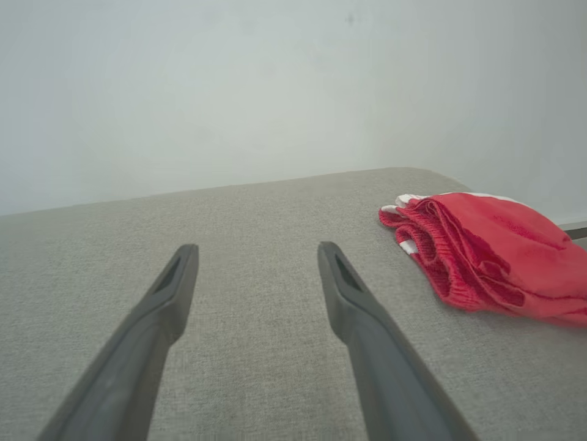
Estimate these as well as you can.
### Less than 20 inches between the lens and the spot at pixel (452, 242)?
Yes

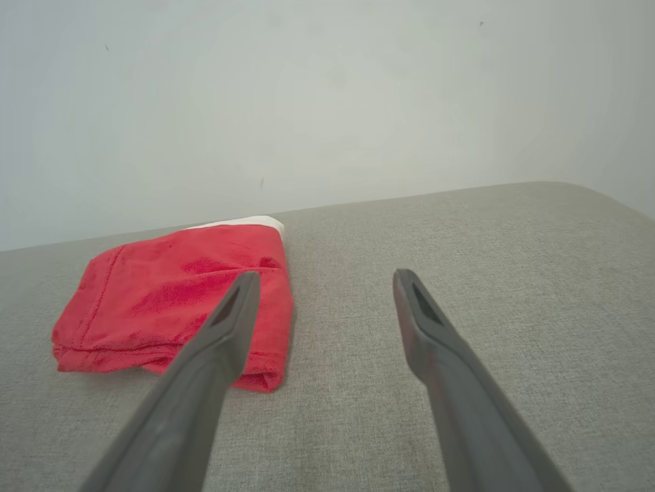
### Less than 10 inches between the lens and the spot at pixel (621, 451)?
Yes

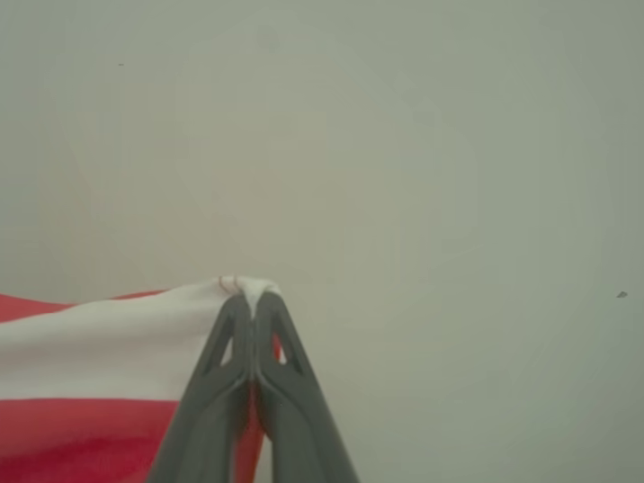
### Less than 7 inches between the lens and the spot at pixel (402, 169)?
No

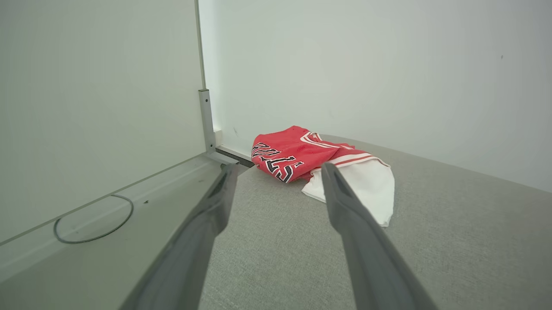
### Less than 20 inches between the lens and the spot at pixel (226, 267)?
Yes

